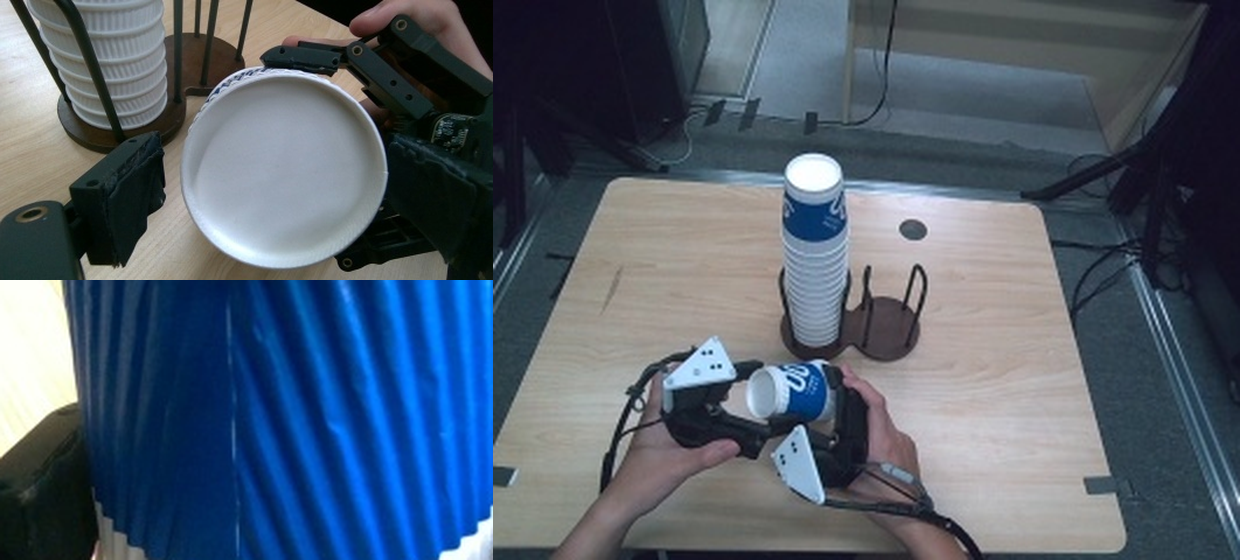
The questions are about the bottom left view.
Q1. What distance separates point x=388, y=509 from the camera? Tell me briefly.
A1. Roughly 2.2 in from the viewpoint.

Q2. Depth estimate for the cup seen at x=282, y=408, please. Tell me briefly.
A2. Maybe 1.9 in.

Q3. From the camera, how far is point x=25, y=285? Tell me briefly.
A3. 7.1 in from the camera.

Q4. distance between point x=25, y=338 and the cup seen at x=282, y=408? Answer in a sentence.
A4. That's roughly 5.8 in.

Q5. Can you tell if point x=134, y=313 is closer to the camera than point x=25, y=338? Write 1 for yes and 0 for no.
A5. 1

